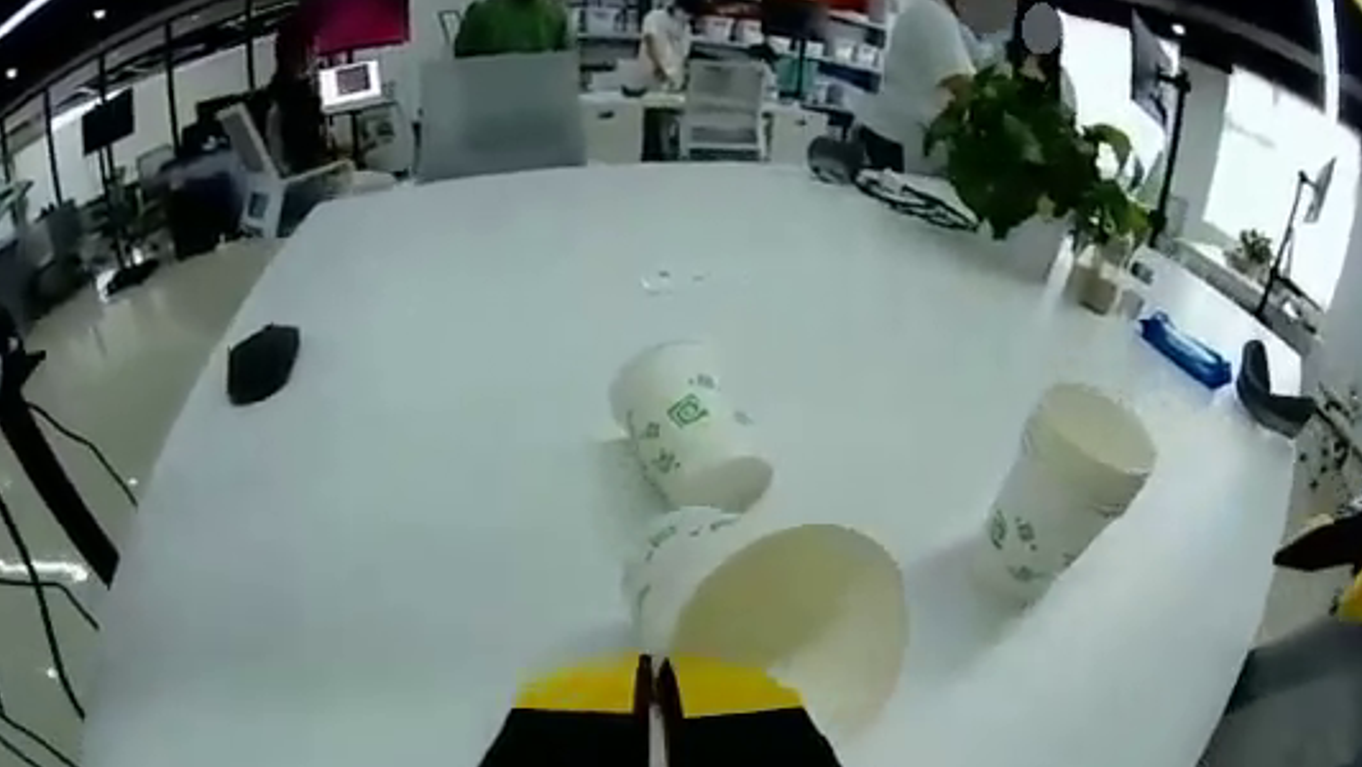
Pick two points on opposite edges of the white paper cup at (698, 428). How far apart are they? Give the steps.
Physical span ≈ 5.8 cm
Edge pixels: (639, 461), (735, 408)
Apparent span = √((735 − 639)² + (461 − 408)²) = 110 px
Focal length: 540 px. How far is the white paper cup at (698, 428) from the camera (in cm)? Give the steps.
Distance from the camera = focal length × physical span ÷ apparent span = 540 × 5.8 ÷ 110 = 28.5 cm
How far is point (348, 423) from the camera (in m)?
0.347
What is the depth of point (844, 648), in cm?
11.9
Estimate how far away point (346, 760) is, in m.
0.167
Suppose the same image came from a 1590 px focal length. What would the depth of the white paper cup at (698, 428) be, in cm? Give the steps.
Distance from the camera = focal length × physical span ÷ apparent span = 1590 × 5.8 ÷ 110 = 83.8 cm
